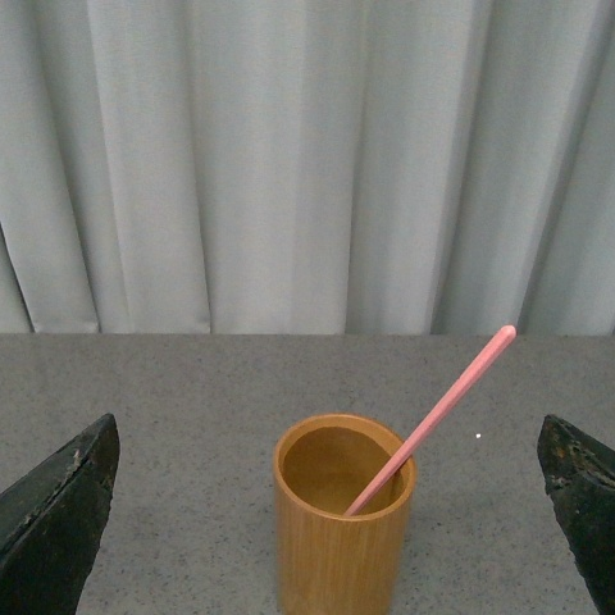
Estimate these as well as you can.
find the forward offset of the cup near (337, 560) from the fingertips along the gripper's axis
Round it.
About 0.10 meters
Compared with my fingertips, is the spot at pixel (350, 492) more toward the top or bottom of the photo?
Bottom
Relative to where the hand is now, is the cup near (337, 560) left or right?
Right
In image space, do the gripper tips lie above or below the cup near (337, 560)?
Above
